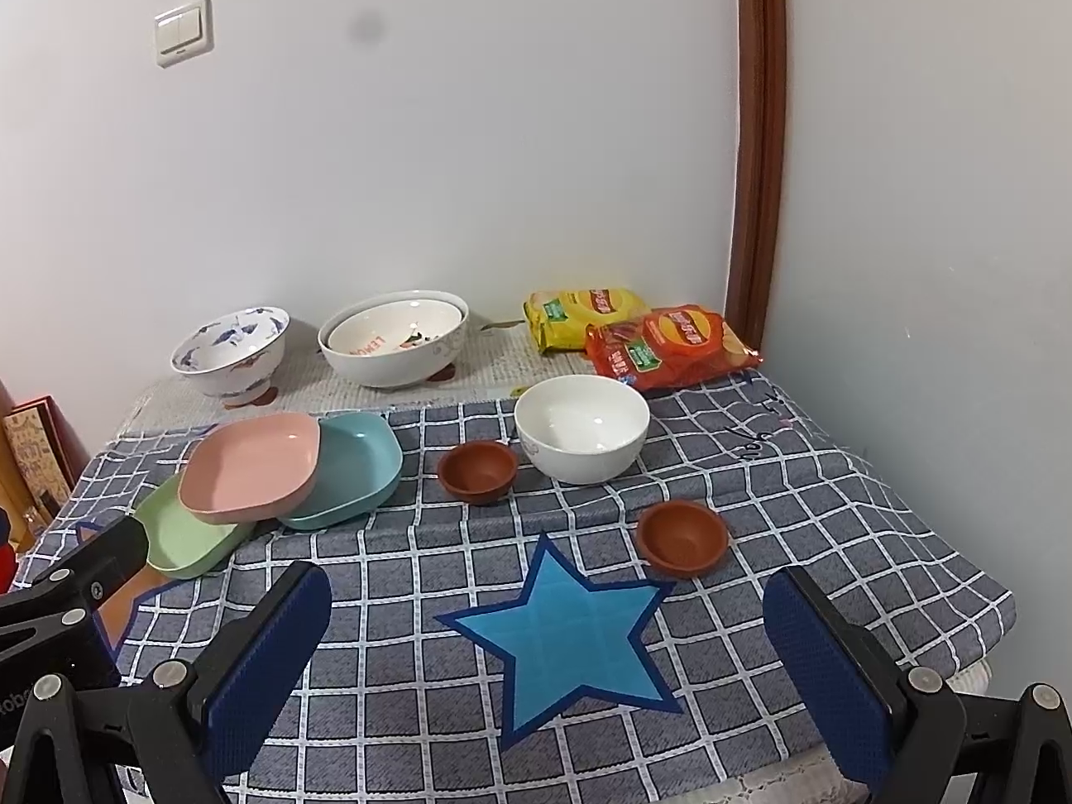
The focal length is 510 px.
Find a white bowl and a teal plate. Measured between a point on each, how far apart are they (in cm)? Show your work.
White bowl: pixel (581, 430), depth: about 50.3 cm
Teal plate: pixel (361, 457), depth: about 50.3 cm
Difference across the image: about 22.8 cm
Depth difference = 50.3 - 50.3 = 0.0 cm
Distance = sqrt(difference across the image^2 + depth difference^2) = sqrt(22.8^2 + 0.0^2) = 22.8 cm
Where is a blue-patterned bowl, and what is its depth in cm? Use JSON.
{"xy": [217, 345], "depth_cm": 63.6}
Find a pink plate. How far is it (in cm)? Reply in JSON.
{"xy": [255, 468], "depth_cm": 44.3}
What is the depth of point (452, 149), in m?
0.616
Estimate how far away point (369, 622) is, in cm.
34.9
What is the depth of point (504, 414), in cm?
55.3
